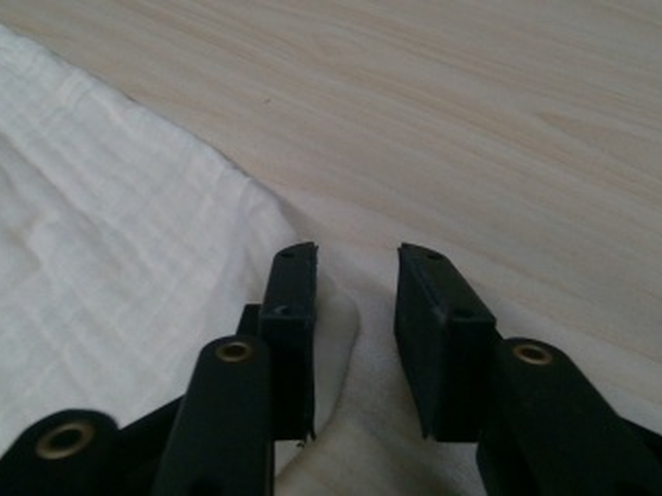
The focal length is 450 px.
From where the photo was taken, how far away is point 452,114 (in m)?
0.146

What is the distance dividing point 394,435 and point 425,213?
0.196 feet

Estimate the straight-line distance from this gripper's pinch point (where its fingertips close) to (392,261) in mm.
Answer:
16

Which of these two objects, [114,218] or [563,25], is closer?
[114,218]

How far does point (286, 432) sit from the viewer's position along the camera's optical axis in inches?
2.97

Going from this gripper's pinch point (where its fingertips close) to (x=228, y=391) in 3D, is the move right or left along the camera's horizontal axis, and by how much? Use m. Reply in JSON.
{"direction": "left", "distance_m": 0.018}

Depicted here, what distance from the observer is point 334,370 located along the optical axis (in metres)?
0.108

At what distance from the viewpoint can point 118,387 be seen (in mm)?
108

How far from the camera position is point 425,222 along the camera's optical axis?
0.128m

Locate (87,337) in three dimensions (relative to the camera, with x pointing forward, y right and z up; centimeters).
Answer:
(11.5, -6.4, -2.4)

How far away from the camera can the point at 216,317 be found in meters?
0.112

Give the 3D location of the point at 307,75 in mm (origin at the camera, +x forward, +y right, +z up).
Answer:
(158, -9, 61)

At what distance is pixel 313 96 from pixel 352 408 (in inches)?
4.02

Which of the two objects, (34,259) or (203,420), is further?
(34,259)

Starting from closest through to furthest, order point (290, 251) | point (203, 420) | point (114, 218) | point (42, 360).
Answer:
1. point (203, 420)
2. point (290, 251)
3. point (42, 360)
4. point (114, 218)

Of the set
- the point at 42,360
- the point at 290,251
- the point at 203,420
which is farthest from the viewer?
the point at 42,360

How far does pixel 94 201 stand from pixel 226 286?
0.054m

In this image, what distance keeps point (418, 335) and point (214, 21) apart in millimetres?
156

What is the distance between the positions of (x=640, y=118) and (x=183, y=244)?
5.66 inches

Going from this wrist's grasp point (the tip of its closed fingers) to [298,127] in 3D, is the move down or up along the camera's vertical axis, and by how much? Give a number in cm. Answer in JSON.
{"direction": "up", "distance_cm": 4.6}

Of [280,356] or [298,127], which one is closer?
[280,356]

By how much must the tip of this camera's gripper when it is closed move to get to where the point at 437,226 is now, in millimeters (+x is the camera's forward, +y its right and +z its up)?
(14, 26, 13)

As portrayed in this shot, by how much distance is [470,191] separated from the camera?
132mm

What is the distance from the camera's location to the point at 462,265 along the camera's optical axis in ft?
0.395

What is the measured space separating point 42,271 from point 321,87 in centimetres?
10.5

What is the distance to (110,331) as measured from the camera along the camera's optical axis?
115 millimetres

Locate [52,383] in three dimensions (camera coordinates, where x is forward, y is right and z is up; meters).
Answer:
(0.109, -0.070, -0.034)
